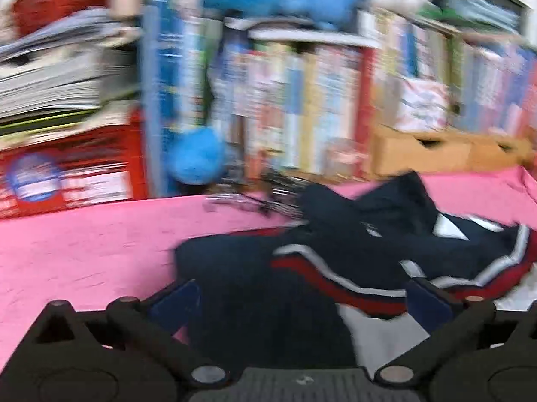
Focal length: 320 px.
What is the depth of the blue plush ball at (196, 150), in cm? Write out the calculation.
True size ~ 6.8 cm
Edge pixels: (196, 129), (196, 184)
Size in pixels = 184 - 129 = 55 px
Depth = focal length * true size / size in pixels = 320 * 6.8 / 55 = 39.6 cm
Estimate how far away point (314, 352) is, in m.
0.200
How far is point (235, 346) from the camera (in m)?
0.202
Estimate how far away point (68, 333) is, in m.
0.069
